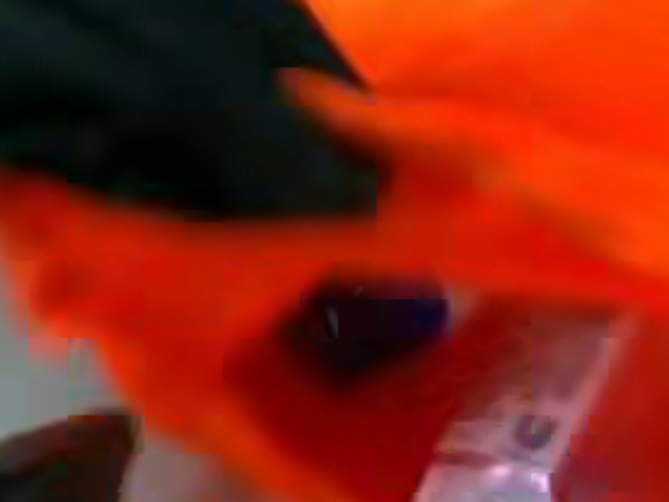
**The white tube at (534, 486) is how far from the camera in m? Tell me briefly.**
Looks like 0.127m.

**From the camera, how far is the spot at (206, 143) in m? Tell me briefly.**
Roughly 0.088m from the viewpoint.

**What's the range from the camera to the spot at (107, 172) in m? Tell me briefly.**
Roughly 0.089m.

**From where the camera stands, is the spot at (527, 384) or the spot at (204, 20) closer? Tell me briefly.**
The spot at (204, 20) is nearer the lens.

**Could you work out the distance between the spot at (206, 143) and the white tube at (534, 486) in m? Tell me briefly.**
They're about 0.069m apart.

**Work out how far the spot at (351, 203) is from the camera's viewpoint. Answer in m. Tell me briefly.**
I'd estimate 0.093m.

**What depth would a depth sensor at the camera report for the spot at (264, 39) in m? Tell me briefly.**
Roughly 0.092m.

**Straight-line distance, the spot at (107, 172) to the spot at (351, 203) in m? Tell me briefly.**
It comes to 0.023m.

